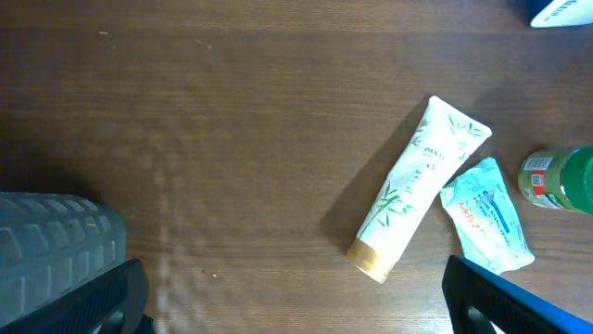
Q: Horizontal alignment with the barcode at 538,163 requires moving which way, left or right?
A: Right!
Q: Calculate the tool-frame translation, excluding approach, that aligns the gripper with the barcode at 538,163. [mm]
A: The alignment correction needed for the barcode at 538,163 in the gripper's frame is 262 millimeters to the right and 66 millimeters down.
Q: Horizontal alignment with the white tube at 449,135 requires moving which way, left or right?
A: Right!
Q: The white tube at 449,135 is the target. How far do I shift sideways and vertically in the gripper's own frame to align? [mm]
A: It's 168 millimeters to the right and 42 millimeters down in the gripper's frame.
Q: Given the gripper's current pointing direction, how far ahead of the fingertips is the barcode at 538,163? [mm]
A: Still 222 millimeters.
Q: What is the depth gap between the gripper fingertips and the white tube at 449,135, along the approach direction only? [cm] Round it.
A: Approx. 24 centimeters.
